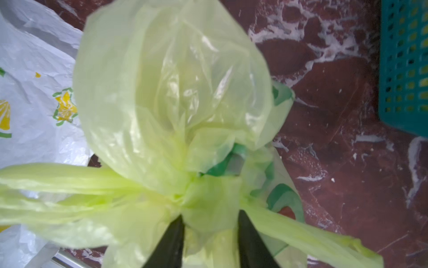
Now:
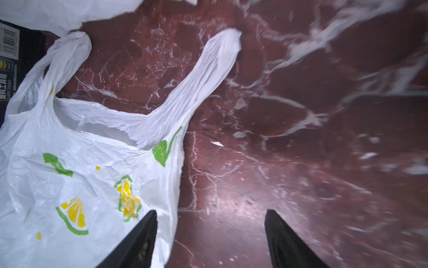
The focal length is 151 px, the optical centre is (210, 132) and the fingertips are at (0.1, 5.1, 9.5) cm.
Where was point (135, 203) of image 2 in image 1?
[71, 113]
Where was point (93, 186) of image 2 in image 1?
[28, 94]
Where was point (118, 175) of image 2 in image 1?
[59, 87]
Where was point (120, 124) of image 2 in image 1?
[73, 41]
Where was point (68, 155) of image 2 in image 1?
[4, 52]
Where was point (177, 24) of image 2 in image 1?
out of view
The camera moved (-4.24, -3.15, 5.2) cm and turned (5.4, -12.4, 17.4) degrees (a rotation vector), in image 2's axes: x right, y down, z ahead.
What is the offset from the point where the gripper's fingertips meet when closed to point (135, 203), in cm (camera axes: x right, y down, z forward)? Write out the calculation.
In image 1: (71, 113)
Lens distortion: small, but non-square pixels can throw off triangulation
Depth by eye ≈ 16.6 cm
Right of the camera ≈ -8.3 cm
Down from the camera ≈ 7.4 cm
From the fingertips = (right, down, depth) - fingertips = (-8.3, 7.4, 16.6) - (0.1, 5.1, 9.5) = (-8.4, 2.3, 7.1) cm
Between the fingers? no
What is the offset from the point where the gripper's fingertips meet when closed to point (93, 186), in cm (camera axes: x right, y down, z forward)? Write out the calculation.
In image 1: (28, 94)
Lens distortion: small, but non-square pixels can throw off triangulation
Depth by eye ≈ 22.6 cm
Right of the camera ≈ -17.5 cm
Down from the camera ≈ 7.6 cm
From the fingertips = (right, down, depth) - fingertips = (-17.5, 7.6, 22.6) - (0.1, 5.1, 9.5) = (-17.6, 2.5, 13.1) cm
Between the fingers? no
